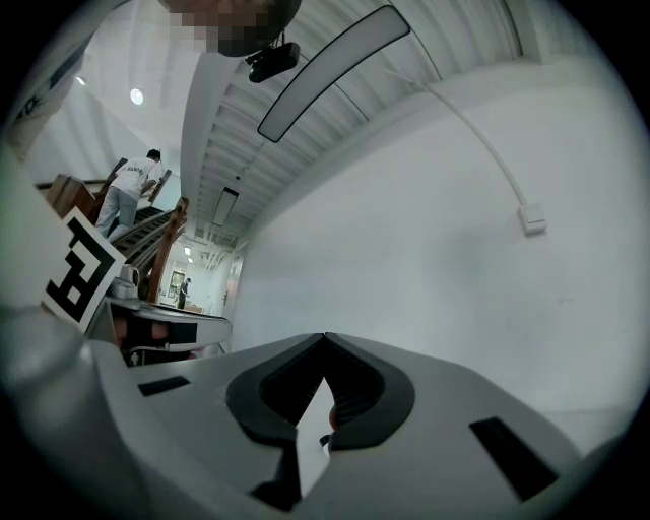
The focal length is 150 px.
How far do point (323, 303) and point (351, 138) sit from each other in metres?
1.321

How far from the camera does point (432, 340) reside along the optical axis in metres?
0.404

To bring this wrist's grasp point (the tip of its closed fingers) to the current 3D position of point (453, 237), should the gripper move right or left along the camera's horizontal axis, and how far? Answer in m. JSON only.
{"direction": "right", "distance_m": 0.458}

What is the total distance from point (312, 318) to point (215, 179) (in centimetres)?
228.8

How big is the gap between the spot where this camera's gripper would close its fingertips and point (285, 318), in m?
1.051

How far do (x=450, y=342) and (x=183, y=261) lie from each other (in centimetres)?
634.7

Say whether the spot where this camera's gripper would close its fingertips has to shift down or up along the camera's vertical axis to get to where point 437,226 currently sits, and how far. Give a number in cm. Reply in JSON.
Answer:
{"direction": "up", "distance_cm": 17.3}

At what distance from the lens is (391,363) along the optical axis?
0.066 m

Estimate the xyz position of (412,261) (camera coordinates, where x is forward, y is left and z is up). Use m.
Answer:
(0.532, -0.336, -0.009)

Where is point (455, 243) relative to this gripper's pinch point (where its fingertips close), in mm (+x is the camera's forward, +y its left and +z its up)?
(324, -458, 107)

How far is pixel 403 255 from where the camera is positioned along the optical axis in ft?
1.861

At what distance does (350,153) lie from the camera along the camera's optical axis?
1037 millimetres

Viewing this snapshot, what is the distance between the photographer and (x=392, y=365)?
64 mm

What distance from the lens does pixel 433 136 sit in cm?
55.9

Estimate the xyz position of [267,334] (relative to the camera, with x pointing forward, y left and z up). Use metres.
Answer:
(1.184, 0.477, -0.642)

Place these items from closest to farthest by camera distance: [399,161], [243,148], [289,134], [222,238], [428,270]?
[428,270] → [399,161] → [289,134] → [243,148] → [222,238]

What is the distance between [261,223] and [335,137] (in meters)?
1.597

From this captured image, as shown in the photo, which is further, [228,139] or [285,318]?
[228,139]

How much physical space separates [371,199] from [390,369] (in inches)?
32.73

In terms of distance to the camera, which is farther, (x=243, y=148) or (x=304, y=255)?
(x=243, y=148)

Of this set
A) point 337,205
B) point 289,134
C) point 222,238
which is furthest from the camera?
point 222,238

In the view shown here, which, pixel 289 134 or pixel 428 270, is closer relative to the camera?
pixel 428 270

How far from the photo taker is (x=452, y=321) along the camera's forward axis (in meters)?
0.377

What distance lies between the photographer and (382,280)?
1.990 ft

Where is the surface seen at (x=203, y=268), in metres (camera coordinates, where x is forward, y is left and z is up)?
(4.373, 4.025, -0.321)

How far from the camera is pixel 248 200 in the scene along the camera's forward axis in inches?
89.23

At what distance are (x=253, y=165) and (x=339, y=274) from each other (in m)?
1.723
